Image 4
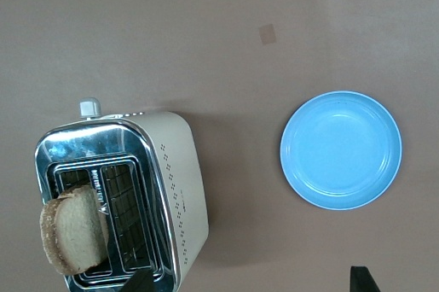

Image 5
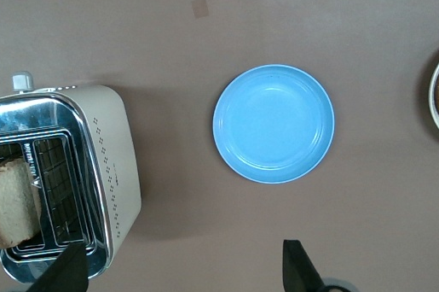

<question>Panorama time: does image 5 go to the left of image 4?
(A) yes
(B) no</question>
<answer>(B) no</answer>
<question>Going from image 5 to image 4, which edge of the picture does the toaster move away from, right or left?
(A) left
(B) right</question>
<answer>(A) left</answer>
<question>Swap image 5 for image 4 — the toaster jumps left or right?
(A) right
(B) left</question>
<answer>(A) right</answer>
